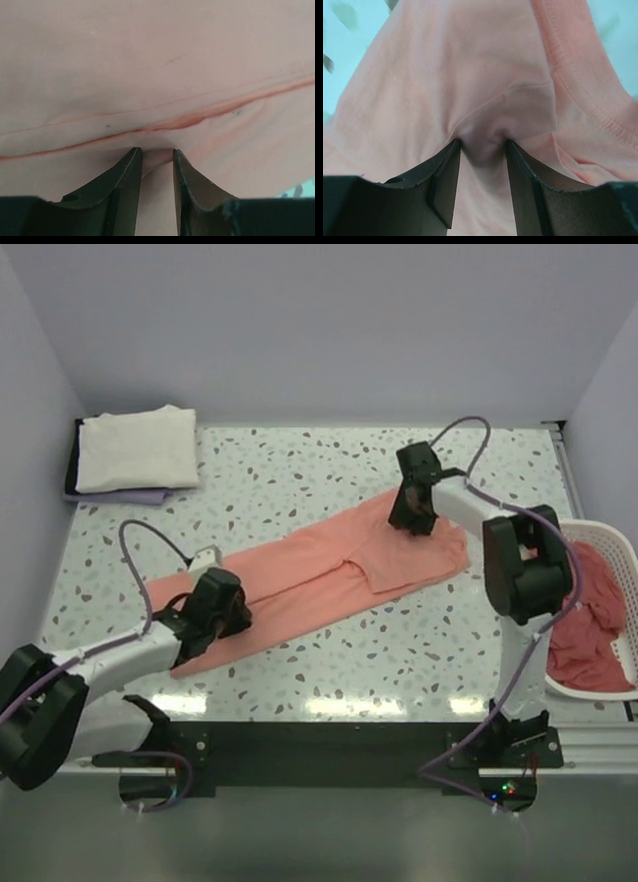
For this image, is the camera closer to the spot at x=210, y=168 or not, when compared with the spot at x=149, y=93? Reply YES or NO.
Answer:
NO
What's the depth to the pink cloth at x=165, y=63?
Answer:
about 145 millimetres
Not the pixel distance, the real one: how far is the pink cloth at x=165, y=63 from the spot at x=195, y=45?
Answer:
about 25 millimetres
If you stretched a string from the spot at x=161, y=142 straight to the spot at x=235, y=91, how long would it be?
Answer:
about 70 millimetres
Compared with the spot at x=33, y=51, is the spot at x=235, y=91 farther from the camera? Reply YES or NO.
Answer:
YES
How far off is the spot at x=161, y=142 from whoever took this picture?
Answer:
about 153 millimetres
